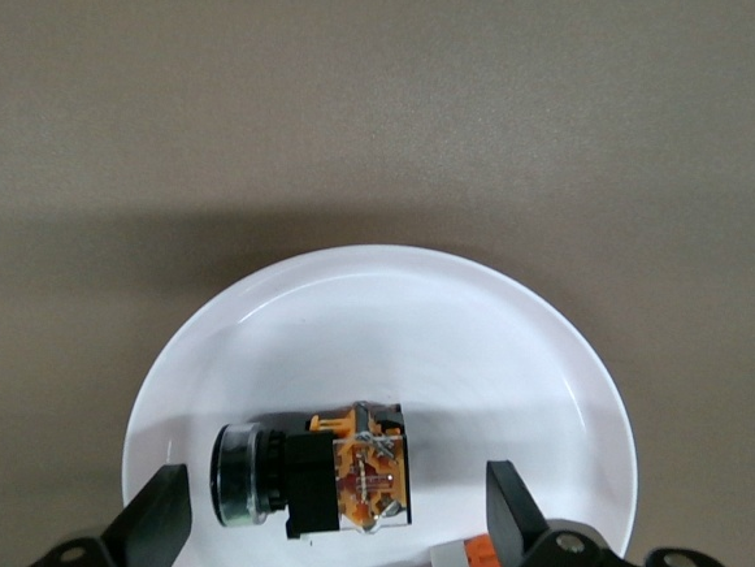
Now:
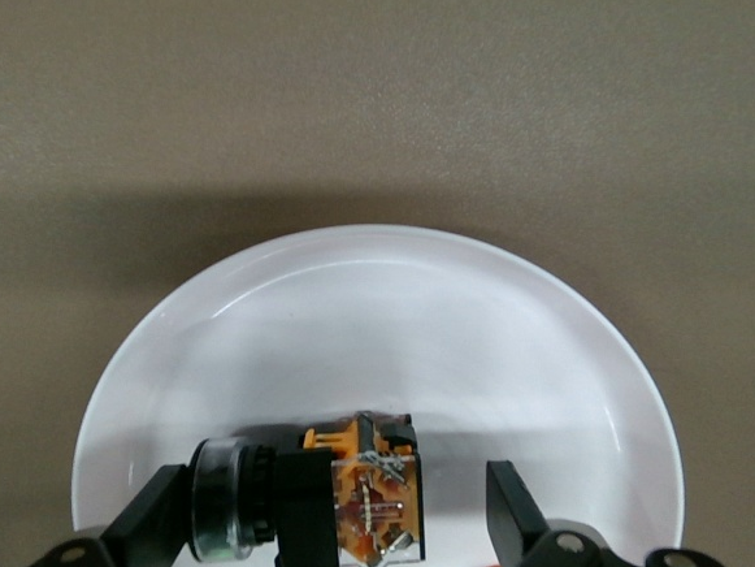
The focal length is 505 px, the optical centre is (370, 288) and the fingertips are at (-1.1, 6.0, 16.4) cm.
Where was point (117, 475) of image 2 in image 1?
[159, 453]
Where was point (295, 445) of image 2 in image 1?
[303, 428]
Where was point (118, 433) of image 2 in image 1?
[160, 420]
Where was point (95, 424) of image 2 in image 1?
[141, 414]
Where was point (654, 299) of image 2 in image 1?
[609, 301]
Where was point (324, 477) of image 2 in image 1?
[326, 454]
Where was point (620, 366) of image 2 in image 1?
[581, 358]
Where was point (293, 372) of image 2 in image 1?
[302, 368]
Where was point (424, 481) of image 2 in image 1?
[410, 457]
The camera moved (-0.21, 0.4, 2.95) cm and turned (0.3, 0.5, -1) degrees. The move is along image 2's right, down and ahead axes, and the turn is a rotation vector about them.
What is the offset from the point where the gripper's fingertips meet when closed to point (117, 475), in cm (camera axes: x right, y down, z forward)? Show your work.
Match in image 1: (159, 453)
Lens distortion: small
With the camera's turn undone = (159, 453) rotated by (-0.3, -0.5, 1) degrees = (151, 453)
Disparity in x = 151 - 117 = 34 px
Pixels from centre = 151 - 370 = -219 px
Depth = (focal length · move right - pixels from centre · move ahead) / disparity = (505 · (-0.21) - (-219) · 2.95) / 34 = (-106.05 - (-646.05)) / 34 = 540 / 34 = 15.9 cm
Right of the camera ≈ -8.1 cm
Down from the camera ≈ 6.0 cm
From the fingertips = (right, down, depth) - fingertips = (-8.1, 6.0, 15.9) - (-1.1, 6.0, 16.4) = (-7.0, 0.0, -0.5) cm
Between the fingers? no
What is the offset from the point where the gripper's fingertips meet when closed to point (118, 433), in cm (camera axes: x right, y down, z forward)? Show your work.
Match in image 1: (160, 420)
Lens distortion: small
With the camera's turn undone = (160, 420) rotated by (-0.3, -0.5, 1) degrees = (152, 420)
Disparity in x = 152 - 118 = 34 px
Pixels from centre = 152 - 370 = -218 px
Depth = (focal length · move right - pixels from centre · move ahead) / disparity = (505 · (-0.21) - (-218) · 2.95) / 34 = (-106.05 - (-643.1)) / 34 = 537.05 / 34 = 15.8 cm
Right of the camera = (x - centre x) · depth / focal length = (118 - 370) · 15.8 / 505 = -7.9 cm
Down from the camera = (y - centre y) · depth / focal length = (433 - 288) · 15.8 / 505 = 4.5 cm
From the fingertips = (right, down, depth) - fingertips = (-7.9, 4.5, 15.8) - (-1.1, 6.0, 16.4) = (-6.8, -1.5, -0.6) cm
Between the fingers? no
